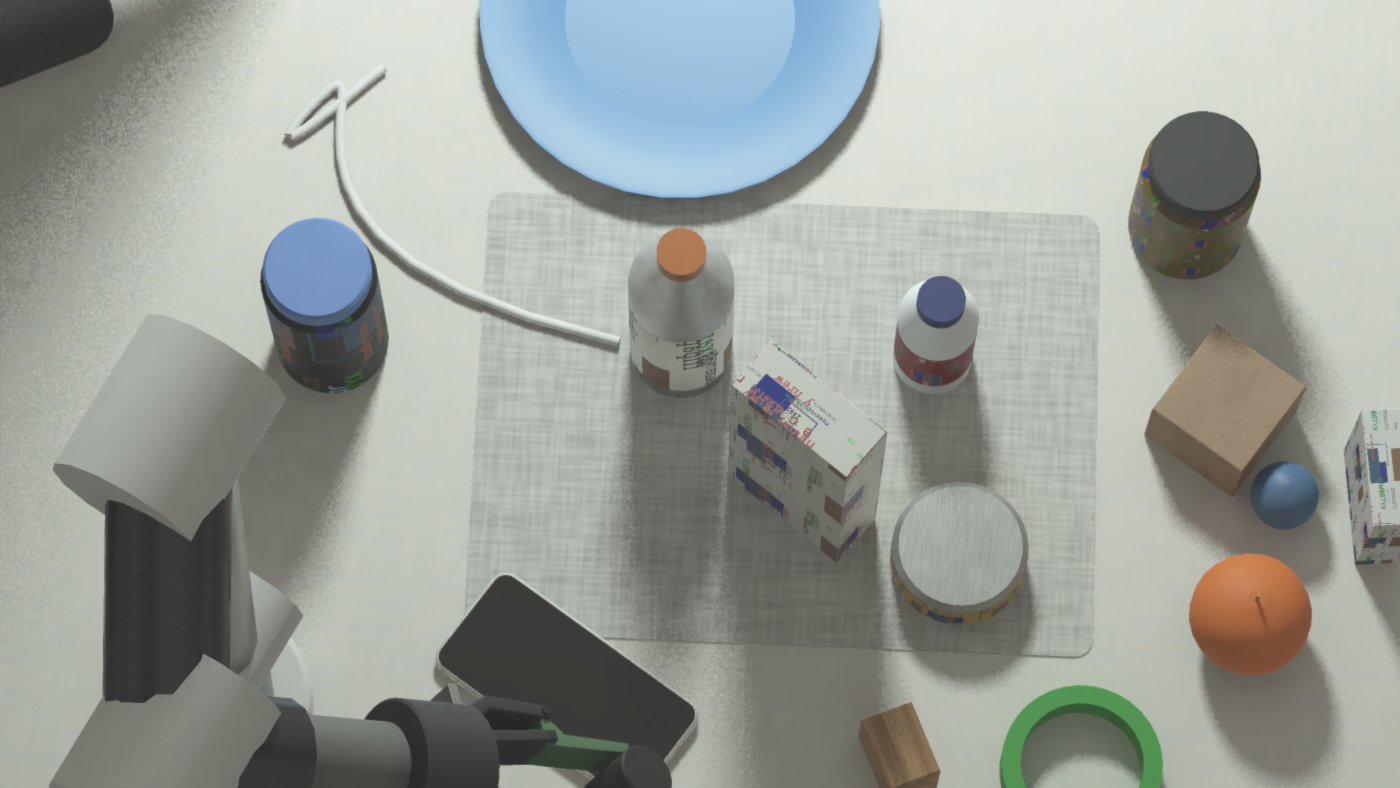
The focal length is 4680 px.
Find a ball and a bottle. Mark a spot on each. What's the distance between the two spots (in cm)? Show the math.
Ball: pixel (1284, 495), depth ~ 290.3 cm
Bottle: pixel (681, 313), depth ~ 283.2 cm
Offset in the image plane ~ 39.0 cm
Depth offset = 290.3 - 283.2 = 7.1 cm
Distance = sqrt(offset in the image plane**2 + depth offset**2) = sqrt(39.0**2 + 7.1**2) = 39.6 cm
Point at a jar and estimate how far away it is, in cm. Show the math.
Position in the image: (324, 305)
Edge pixels: (269, 319), (380, 291)
Size in the image = sqrt((380 - 269)**2 + (319 - 291)**2) = 114 px
Physical size ~ 6.9 cm
Depth = focal length * physical size / size in the image = 4680 * 6.9 / 114 = 283.3 cm
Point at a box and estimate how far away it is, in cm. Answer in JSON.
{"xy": [1374, 486], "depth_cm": 286.1}
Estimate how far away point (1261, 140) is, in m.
3.021
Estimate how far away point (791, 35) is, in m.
3.037
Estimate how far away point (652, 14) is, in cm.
304.2
